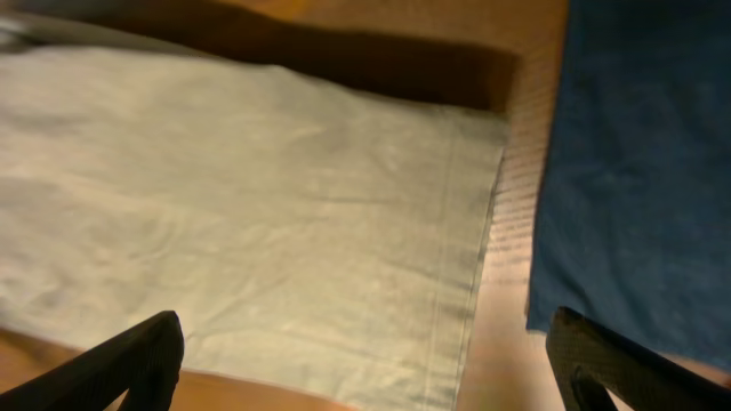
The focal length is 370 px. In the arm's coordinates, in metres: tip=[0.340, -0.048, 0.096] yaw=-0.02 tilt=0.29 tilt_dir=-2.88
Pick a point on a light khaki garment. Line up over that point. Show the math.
Light khaki garment: pixel (249, 198)
Where the gripper would land: (422, 173)
Gap right in the image: about -0.105 m
Gap up in the image: about -0.033 m
Image right, in the arm's axes = (cos(yaw), sin(yaw)) = (cos(-0.02), sin(-0.02)) = (1.000, -0.020)
Image up, in the arm's axes = (-sin(yaw), cos(yaw)) = (0.020, 1.000)
Move = gap right * image right + gap up * image up = -0.105 * (1.000, -0.020) + (-0.033) * (0.020, 1.000) = (-0.106, -0.031) m
Target = tip + move = (0.340, -0.048) + (-0.106, -0.031) = (0.234, -0.079) m
Length of the move = sqrt((-0.106)^2 + (-0.031)^2) = 0.110 m
Lined up to begin with (within 0.02 m)? 0.110 >= 0.02, so no
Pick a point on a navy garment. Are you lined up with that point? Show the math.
Navy garment: pixel (633, 244)
Where the gripper would land: (422, 173)
Gap right in the image: about 0.099 m
Gap up in the image: about -0.021 m
Image right, in the arm's axes = (cos(yaw), sin(yaw)) = (cos(-0.02), sin(-0.02)) = (1.000, -0.020)
Image up, in the arm's axes = (-sin(yaw), cos(yaw)) = (0.020, 1.000)
Move = gap right * image right + gap up * image up = 0.099 * (1.000, -0.020) + (-0.021) * (0.020, 1.000) = (0.099, -0.023) m
Target = tip + move = (0.340, -0.048) + (0.099, -0.023) = (0.439, -0.071) m
Length of the move = sqrt(0.099^2 + (-0.023)^2) = 0.102 m
Lined up (within 0.02 m)? 0.102 >= 0.02, so no
